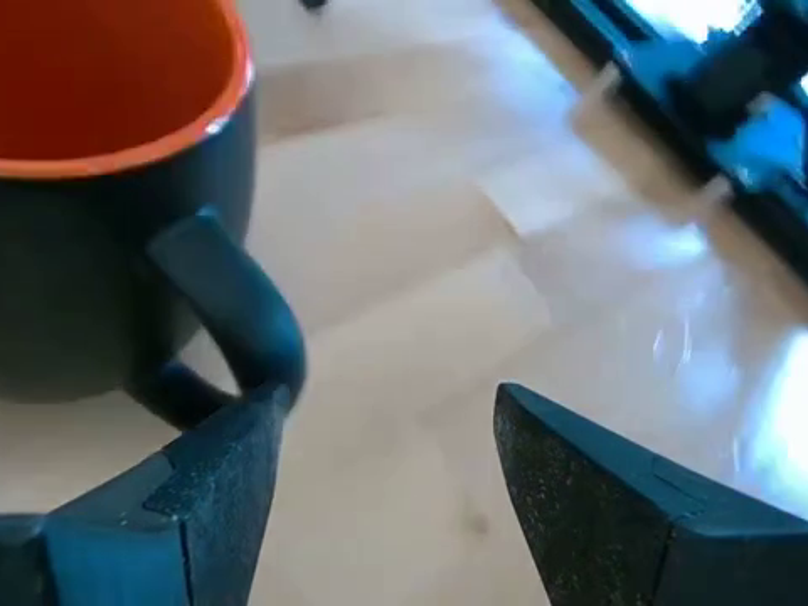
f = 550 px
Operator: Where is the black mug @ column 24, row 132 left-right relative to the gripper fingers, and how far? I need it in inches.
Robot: Left by 3.9 inches.
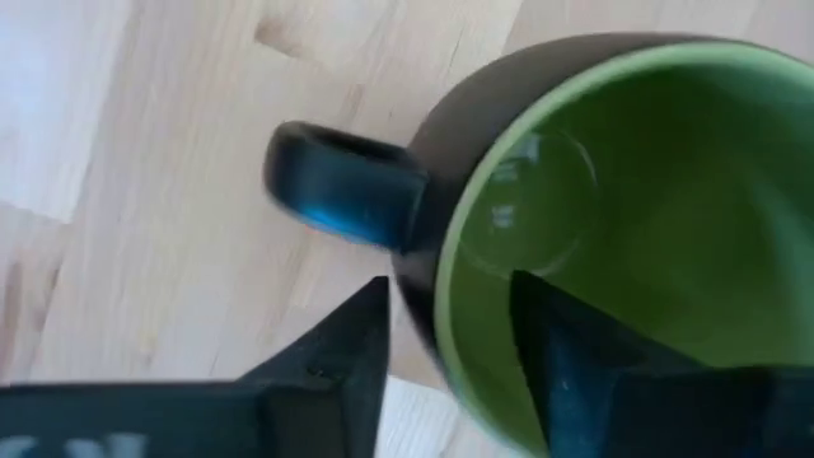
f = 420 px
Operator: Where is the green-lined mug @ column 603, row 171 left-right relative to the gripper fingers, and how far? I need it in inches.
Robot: Right by 2.4 inches.
